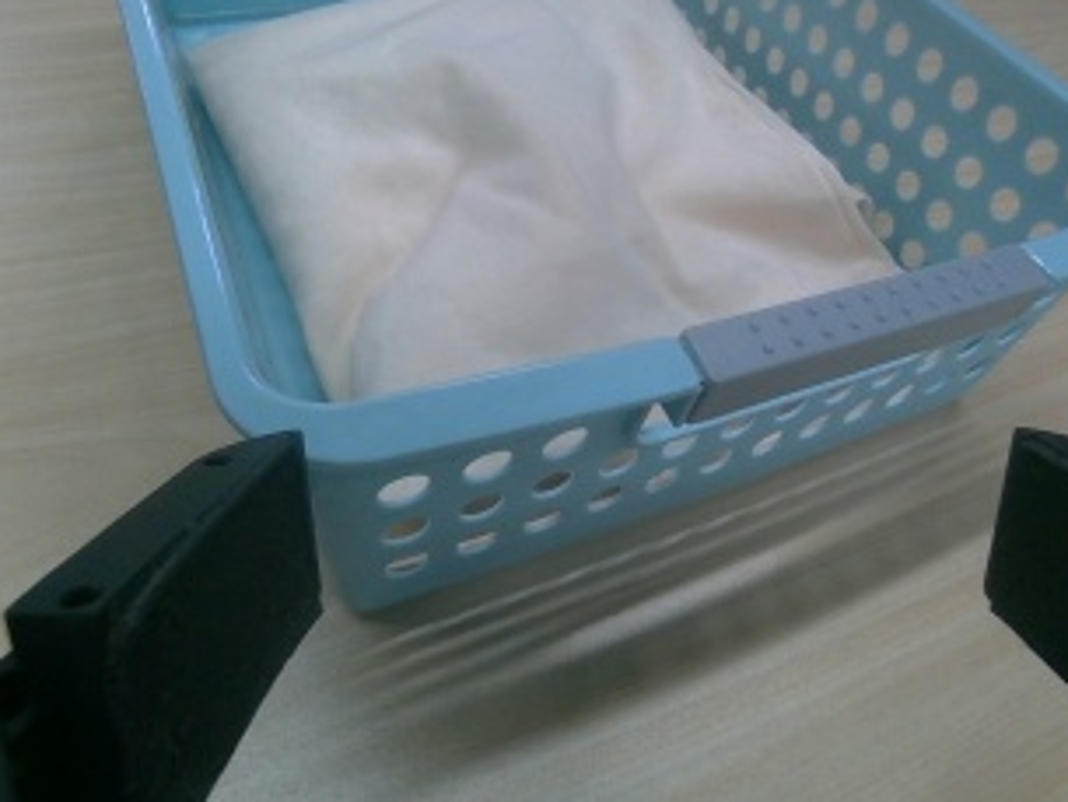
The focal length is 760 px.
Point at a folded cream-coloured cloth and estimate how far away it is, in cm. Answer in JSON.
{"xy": [534, 187], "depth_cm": 20.1}
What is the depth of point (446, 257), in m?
0.191
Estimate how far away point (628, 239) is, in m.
0.207
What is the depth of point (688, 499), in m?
0.197
